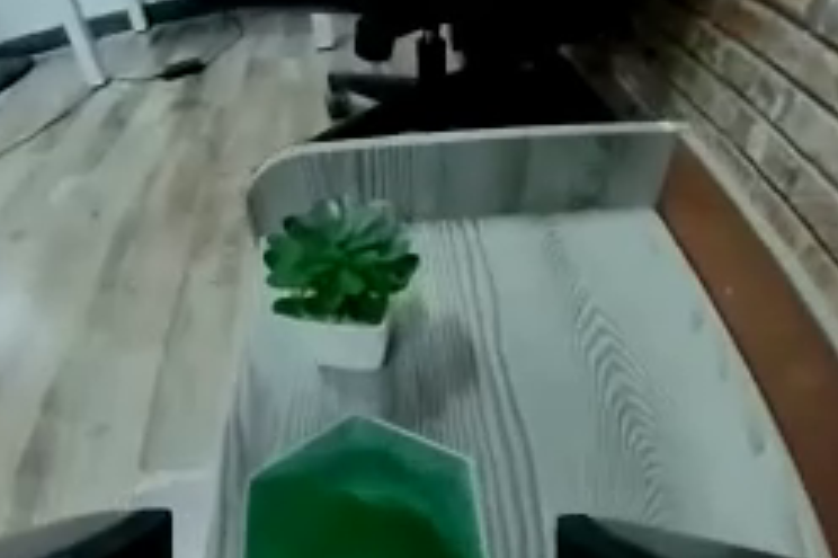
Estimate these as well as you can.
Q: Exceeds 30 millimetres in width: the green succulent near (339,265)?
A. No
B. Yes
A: B
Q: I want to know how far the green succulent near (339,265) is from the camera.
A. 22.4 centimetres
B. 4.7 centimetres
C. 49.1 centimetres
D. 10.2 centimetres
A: A
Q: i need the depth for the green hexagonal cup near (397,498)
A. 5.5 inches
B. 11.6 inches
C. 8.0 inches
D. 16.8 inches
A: A
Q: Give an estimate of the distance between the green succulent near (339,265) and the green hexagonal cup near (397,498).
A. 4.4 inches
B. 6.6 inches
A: A
